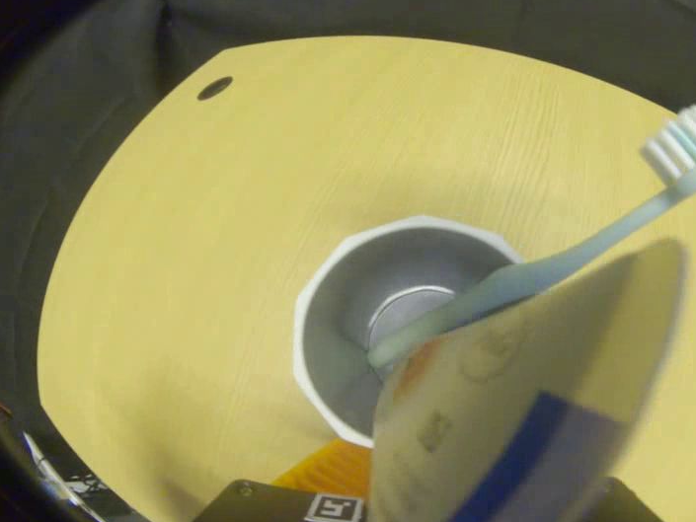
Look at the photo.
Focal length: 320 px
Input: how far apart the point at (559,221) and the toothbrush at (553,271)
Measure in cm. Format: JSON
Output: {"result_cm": 13.4}
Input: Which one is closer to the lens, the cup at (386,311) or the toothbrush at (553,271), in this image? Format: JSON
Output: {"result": "toothbrush"}
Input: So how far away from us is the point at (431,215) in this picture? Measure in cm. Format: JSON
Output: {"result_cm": 19.5}
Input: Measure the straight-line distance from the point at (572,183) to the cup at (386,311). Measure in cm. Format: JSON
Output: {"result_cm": 16.8}
